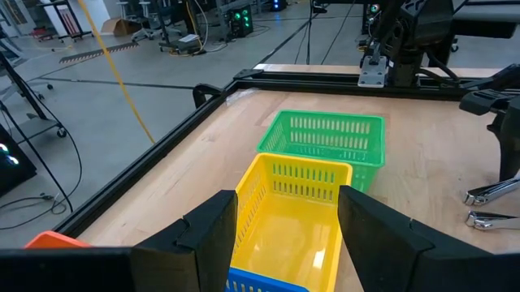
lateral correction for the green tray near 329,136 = right
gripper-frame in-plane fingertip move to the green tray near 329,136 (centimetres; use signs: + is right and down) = 9, 6
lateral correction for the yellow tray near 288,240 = right
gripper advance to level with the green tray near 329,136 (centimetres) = 29
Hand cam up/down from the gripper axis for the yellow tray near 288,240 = down
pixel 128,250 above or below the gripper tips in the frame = below
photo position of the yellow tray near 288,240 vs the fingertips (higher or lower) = lower
